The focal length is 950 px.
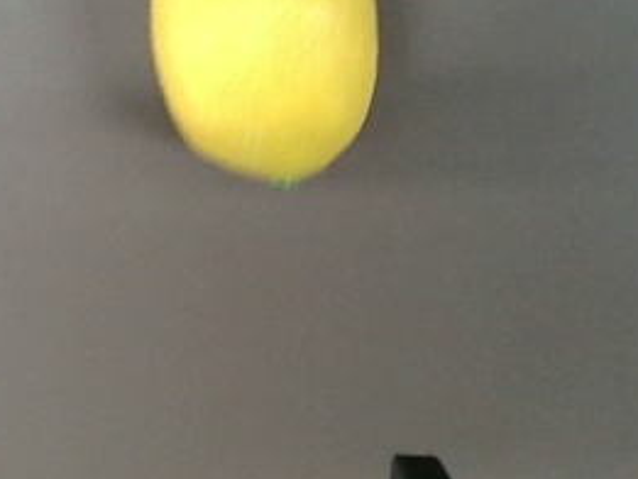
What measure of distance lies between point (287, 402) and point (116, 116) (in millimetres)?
127

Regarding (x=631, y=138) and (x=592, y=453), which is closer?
(x=631, y=138)

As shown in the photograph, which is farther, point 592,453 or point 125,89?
point 592,453

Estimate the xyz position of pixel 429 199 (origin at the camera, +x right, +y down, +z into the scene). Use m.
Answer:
(0.036, -0.014, 0.330)

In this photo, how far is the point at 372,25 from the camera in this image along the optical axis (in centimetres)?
25.6

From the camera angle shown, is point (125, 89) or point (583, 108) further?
point (583, 108)

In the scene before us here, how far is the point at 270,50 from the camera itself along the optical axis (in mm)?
240

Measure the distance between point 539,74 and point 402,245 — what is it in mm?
73

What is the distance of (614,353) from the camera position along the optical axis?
0.367 meters

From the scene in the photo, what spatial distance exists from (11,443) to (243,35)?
20.0cm

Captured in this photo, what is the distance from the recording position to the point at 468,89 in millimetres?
314

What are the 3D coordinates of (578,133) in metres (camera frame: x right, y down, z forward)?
(0.084, -0.036, 0.326)

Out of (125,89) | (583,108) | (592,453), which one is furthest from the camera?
(592,453)

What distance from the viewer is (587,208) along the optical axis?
1.113 feet

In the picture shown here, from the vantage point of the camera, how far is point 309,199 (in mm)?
324

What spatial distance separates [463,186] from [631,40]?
70mm

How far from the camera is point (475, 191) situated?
1.086 ft

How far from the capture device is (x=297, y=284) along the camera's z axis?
0.338 m

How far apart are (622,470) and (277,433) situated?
0.133 metres

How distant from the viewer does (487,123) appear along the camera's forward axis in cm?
32.0

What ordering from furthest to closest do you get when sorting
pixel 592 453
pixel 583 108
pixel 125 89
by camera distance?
pixel 592 453 > pixel 583 108 > pixel 125 89

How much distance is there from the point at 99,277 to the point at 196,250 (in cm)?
3.6

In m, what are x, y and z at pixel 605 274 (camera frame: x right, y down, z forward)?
(0.098, 0.011, 0.352)
